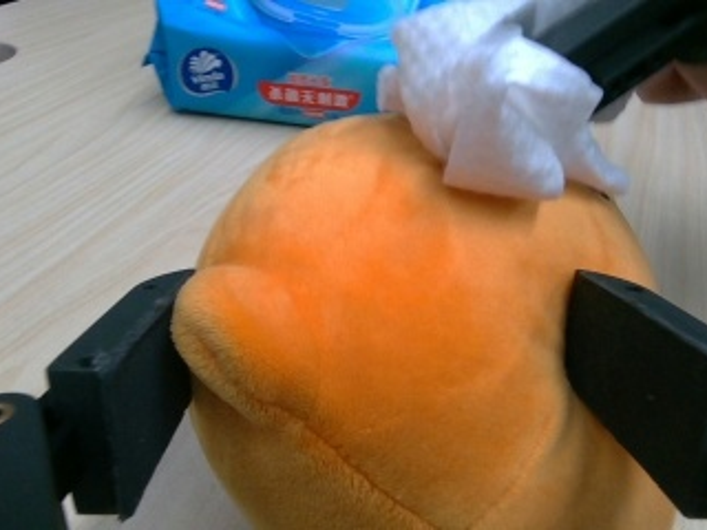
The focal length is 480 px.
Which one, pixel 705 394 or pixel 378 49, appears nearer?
pixel 705 394

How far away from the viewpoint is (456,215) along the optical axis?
0.265ft

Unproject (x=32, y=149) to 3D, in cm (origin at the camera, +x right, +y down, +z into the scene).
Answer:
(-18.3, -6.6, 26.5)

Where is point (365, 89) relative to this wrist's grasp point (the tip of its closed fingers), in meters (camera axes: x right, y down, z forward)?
(0.000, -0.107, 0.162)

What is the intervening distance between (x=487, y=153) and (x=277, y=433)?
61mm

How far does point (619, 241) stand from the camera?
0.097 m

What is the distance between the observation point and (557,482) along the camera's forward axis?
7.8cm

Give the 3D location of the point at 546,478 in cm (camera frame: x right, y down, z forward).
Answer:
(3.1, 3.4, 7.7)

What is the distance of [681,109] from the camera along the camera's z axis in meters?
0.368

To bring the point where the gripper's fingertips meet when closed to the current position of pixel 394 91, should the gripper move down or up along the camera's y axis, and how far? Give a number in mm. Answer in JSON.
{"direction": "up", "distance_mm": 39}

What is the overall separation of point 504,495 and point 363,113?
0.244 meters

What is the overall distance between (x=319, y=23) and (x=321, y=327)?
0.257 meters

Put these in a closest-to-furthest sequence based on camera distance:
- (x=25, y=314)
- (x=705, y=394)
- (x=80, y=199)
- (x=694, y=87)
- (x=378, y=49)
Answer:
(x=705, y=394), (x=694, y=87), (x=25, y=314), (x=80, y=199), (x=378, y=49)

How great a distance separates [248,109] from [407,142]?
0.748ft

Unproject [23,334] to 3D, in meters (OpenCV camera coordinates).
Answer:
(-0.126, 0.027, 0.177)

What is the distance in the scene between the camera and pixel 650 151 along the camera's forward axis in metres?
0.317

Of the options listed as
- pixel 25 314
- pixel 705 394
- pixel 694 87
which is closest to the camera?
pixel 705 394

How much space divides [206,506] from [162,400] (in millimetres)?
82

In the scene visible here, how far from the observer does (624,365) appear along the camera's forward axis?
78 mm

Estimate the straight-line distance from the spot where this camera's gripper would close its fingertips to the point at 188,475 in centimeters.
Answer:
8.9

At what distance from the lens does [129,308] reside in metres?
0.077

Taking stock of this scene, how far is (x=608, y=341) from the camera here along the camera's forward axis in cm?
8.1

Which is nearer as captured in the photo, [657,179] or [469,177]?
[469,177]

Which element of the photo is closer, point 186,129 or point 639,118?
point 186,129

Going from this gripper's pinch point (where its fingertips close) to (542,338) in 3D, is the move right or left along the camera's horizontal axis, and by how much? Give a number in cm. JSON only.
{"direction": "right", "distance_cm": 2.6}

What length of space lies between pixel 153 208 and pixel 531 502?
0.703 ft

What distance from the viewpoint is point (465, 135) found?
87 millimetres
